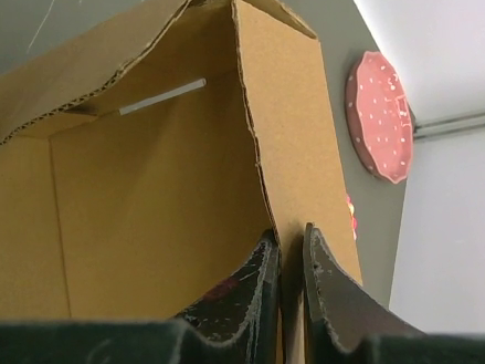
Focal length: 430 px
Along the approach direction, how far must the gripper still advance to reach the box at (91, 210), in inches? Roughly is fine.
2 inches
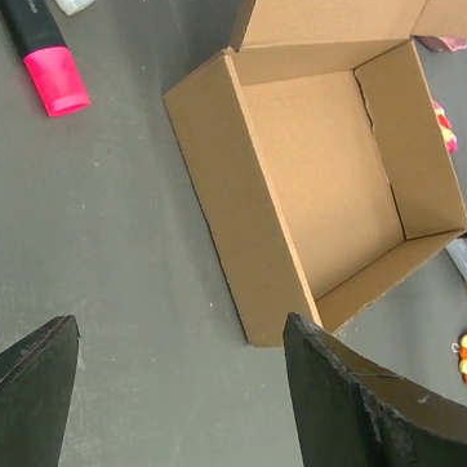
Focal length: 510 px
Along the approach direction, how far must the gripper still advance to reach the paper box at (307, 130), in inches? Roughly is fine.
11 inches
